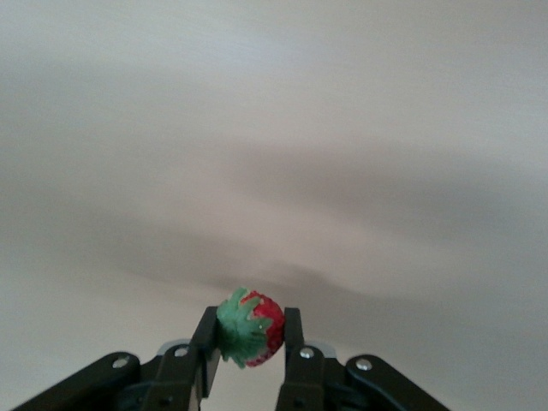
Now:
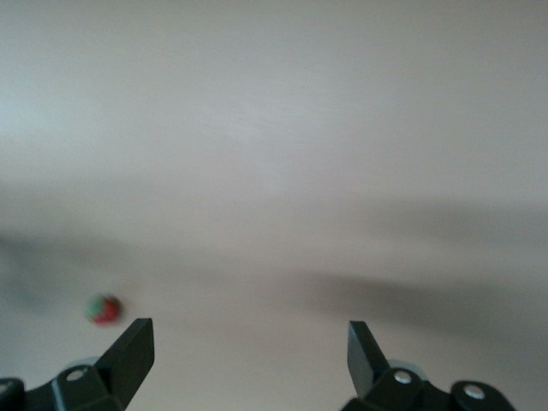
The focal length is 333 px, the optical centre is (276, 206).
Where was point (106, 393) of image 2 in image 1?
on the gripper
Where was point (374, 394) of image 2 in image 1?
on the gripper
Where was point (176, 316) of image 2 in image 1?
out of view
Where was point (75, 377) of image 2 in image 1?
on the gripper
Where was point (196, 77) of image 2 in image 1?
out of view
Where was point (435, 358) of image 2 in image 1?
[82, 269]
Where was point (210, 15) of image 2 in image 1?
out of view
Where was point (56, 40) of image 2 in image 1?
out of view
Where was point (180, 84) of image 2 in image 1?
out of view
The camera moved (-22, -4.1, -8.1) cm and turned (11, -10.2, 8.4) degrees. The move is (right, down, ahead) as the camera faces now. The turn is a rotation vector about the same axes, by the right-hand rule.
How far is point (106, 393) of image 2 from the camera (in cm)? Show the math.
Match in image 1: it moves with the camera, so can't triangulate
Depth by eye ≈ 10.2 cm
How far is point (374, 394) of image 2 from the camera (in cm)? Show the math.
Match in image 1: it moves with the camera, so can't triangulate
Depth by eye ≈ 9.6 cm
